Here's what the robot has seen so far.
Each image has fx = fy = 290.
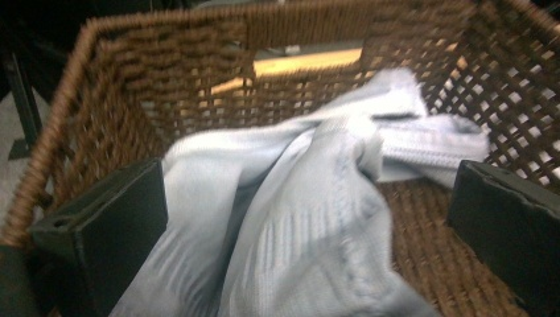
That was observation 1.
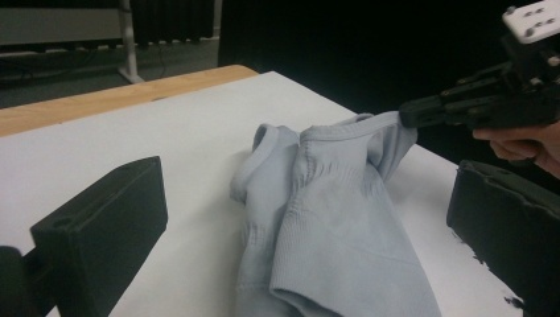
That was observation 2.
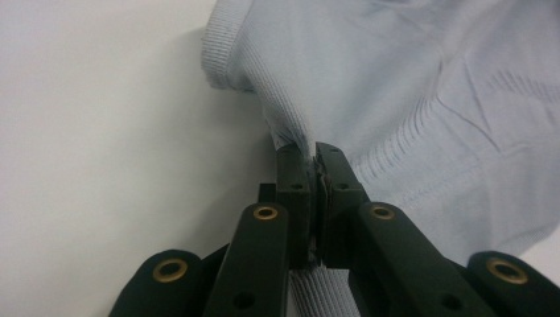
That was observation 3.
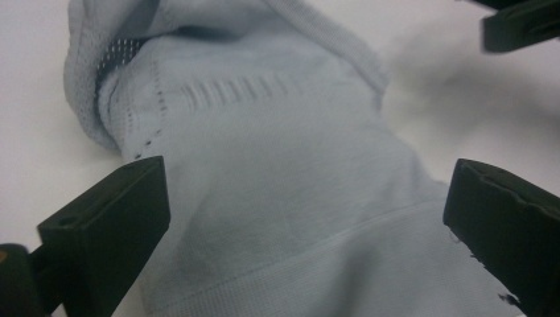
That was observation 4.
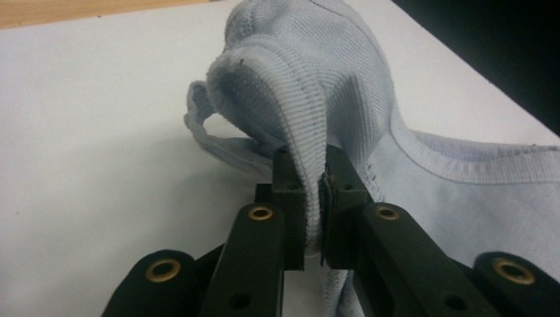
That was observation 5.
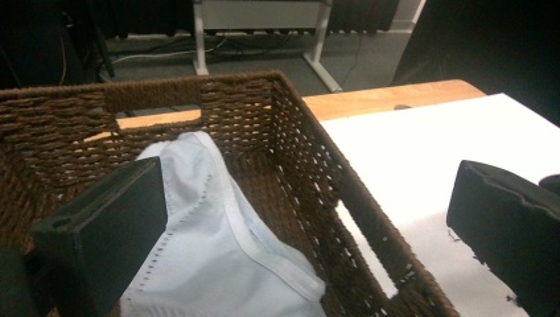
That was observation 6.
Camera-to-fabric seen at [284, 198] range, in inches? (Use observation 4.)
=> 4.7 inches
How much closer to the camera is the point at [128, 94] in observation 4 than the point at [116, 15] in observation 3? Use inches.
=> 3.8 inches
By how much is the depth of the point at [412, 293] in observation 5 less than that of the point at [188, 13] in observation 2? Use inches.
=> 87.2 inches
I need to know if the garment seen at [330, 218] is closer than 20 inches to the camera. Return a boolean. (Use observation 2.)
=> True
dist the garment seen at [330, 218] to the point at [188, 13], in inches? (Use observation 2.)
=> 98.3 inches
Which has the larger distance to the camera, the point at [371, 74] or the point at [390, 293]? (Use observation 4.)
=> The point at [371, 74]
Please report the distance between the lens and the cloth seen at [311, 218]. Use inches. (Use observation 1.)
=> 3.8 inches
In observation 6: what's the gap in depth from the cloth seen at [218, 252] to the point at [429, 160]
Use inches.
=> 7.7 inches
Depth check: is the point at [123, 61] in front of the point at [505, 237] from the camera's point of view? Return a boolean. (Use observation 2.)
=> False
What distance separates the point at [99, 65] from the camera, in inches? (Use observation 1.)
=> 6.3 inches
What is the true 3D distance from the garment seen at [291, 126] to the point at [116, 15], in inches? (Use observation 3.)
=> 8.3 inches
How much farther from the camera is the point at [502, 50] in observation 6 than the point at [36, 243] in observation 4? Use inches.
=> 36.2 inches
